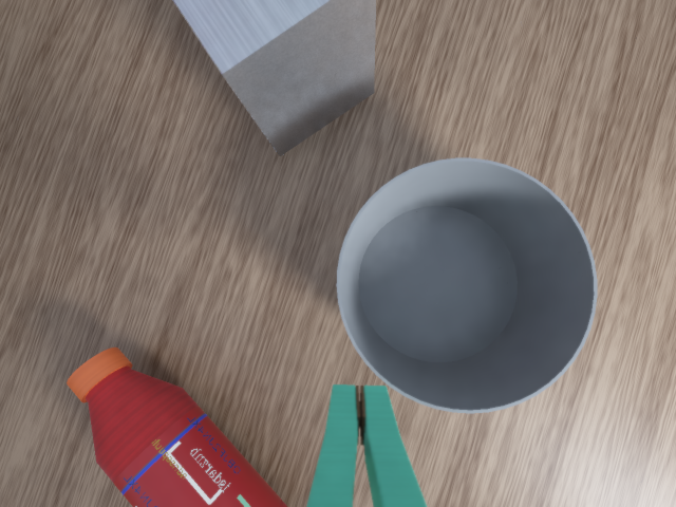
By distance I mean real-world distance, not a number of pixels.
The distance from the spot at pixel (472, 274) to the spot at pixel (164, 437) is 19 cm.
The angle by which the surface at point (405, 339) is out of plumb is 90°.
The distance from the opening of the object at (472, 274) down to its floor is 7 cm.
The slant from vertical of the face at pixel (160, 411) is 36°.
